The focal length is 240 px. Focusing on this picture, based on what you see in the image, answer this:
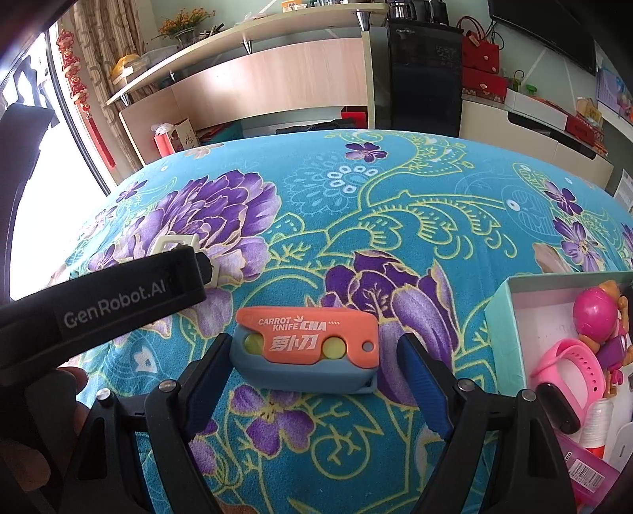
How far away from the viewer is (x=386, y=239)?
0.158m

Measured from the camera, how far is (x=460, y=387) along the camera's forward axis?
0.068 metres

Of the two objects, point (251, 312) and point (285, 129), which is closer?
point (251, 312)

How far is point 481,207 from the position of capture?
162mm

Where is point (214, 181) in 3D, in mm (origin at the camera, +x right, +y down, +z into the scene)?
(-116, -104, 247)

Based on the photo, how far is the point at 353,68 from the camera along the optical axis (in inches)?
34.21

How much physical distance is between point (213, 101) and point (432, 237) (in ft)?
5.087

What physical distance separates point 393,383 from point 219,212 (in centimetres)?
19.5

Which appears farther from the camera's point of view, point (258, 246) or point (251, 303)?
point (258, 246)

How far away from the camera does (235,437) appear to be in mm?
93

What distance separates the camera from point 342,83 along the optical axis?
953 mm

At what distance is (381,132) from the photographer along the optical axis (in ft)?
0.831

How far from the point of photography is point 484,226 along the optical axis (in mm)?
152

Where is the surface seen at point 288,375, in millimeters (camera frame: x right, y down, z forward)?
(-12, 44, 97)

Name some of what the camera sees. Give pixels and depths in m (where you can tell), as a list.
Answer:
- pink wristband (570,366)
- orange-and-grey-blue plastic carrot knife toy (307,350): 0.099 m
- pink ball (596,307)
- mint-green open cardboard box (505,312): 0.089 m

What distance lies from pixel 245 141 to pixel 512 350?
38.0 centimetres

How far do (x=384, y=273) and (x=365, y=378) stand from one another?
6.9 centimetres

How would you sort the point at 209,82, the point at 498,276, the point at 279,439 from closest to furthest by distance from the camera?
the point at 279,439
the point at 498,276
the point at 209,82
